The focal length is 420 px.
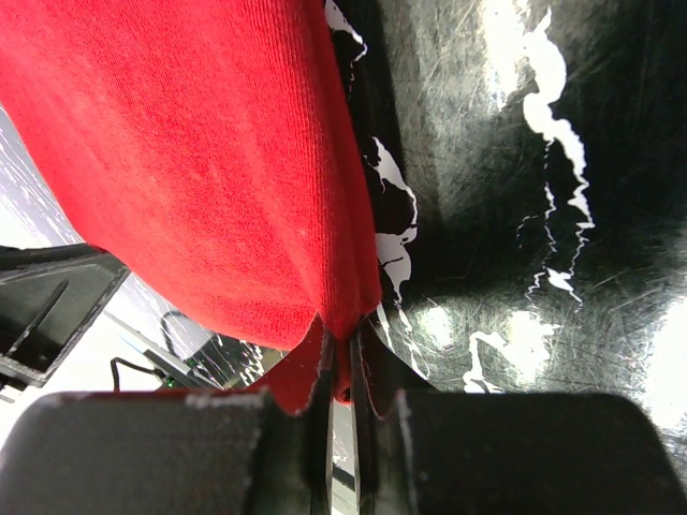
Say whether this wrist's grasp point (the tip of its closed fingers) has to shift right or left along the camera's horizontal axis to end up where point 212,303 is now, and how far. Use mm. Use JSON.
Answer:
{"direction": "left", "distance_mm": 57}

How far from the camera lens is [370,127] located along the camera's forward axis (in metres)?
0.095

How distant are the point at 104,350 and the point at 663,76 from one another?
881 millimetres

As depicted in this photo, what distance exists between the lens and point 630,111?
0.206ft

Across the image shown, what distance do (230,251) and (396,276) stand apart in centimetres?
5.9

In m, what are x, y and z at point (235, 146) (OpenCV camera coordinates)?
(-0.030, -0.031, 0.113)

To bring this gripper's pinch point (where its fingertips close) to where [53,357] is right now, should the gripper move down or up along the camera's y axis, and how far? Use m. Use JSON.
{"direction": "down", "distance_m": 0.036}

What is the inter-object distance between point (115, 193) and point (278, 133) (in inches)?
4.31

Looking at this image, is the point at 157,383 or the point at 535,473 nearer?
the point at 535,473

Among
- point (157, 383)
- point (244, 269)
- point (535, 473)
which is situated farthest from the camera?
point (157, 383)

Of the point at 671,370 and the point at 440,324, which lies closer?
the point at 671,370

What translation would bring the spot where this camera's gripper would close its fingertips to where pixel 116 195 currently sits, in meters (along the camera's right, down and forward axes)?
(-0.093, -0.047, 0.021)

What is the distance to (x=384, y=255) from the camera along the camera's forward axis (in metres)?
0.122

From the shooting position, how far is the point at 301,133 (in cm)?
9.1

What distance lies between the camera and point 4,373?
0.753 ft

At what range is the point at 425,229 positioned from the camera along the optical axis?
105mm

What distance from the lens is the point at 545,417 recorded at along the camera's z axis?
3.2cm

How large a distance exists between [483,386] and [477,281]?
46mm

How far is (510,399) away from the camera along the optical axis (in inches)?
1.31

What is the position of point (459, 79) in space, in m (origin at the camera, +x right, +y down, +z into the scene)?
(0.020, -0.033, 0.076)

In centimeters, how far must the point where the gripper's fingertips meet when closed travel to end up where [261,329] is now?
4.2

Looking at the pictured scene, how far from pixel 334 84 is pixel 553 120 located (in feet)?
0.144

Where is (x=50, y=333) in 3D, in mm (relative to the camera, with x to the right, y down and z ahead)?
(-172, 41, 241)

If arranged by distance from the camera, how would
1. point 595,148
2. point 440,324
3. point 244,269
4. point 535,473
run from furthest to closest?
1. point 244,269
2. point 440,324
3. point 595,148
4. point 535,473

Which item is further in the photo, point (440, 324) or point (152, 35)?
point (440, 324)

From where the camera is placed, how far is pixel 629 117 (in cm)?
6.3

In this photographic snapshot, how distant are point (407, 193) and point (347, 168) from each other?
0.016 meters
